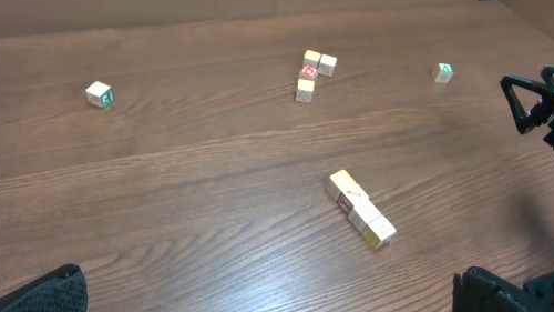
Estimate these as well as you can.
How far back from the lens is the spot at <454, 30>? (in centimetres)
95.7 cm.
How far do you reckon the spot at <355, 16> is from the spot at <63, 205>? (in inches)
31.4 in.
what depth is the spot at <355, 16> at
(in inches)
36.9 in.
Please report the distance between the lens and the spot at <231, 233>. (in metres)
0.497 m.
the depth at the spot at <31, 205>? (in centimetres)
47.9 cm.
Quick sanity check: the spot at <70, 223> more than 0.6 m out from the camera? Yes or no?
No.
